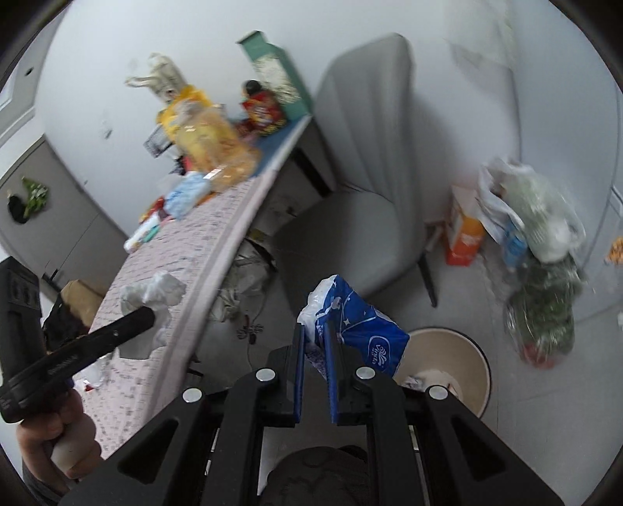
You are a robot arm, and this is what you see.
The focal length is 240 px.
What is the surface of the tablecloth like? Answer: It is pale pinkish with a pattern of small darker marks scattered over it.
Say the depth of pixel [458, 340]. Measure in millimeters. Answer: approximately 383 mm
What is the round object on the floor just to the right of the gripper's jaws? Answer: It is a beige bin with some rubbish in it.
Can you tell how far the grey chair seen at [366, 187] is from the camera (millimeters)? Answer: approximately 750 mm
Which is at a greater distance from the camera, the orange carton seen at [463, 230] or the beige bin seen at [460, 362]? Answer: the orange carton
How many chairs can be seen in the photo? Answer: One chair
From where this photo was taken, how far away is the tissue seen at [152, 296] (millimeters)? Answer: approximately 151 mm
